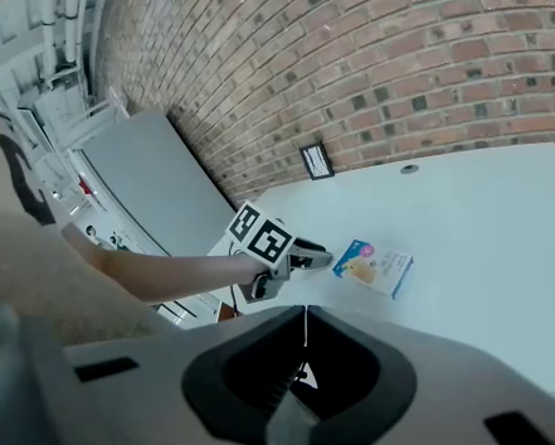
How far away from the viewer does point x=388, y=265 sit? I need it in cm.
30.0 cm.
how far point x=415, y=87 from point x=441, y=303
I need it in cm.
Estimated: 55.9 cm.
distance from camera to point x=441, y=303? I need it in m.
Around 0.212 m.
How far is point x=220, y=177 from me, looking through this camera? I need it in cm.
Point x=220, y=177 sits about 124.3 cm away.
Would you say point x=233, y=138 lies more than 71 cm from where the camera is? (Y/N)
Y
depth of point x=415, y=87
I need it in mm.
The depth is 382 mm.
